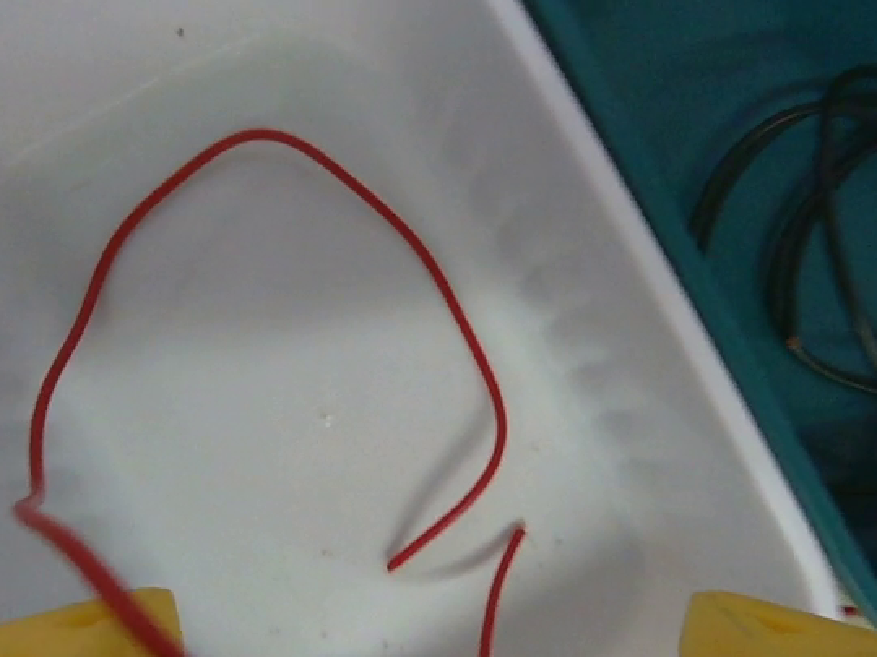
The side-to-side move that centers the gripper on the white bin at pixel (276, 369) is 46 mm left.
